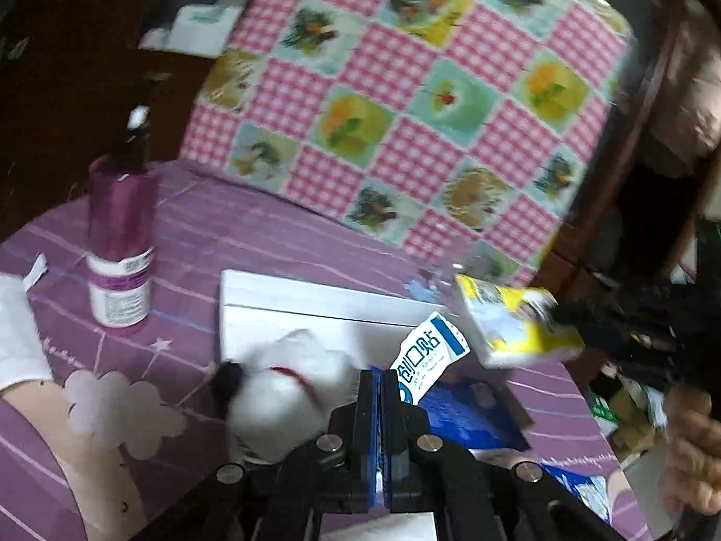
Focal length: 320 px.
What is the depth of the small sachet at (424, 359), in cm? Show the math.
Actual span ≈ 2.3 cm
Edge pixels: (405, 339), (440, 375)
Span in the image = √((440 - 405)² + (375 - 339)²) = 50 px
Distance from the camera = focal length × actual span / span in the image = 320 × 2.3 / 50 = 14.7 cm
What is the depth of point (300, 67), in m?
0.420
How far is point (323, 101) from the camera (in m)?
0.456
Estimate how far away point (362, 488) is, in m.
0.066
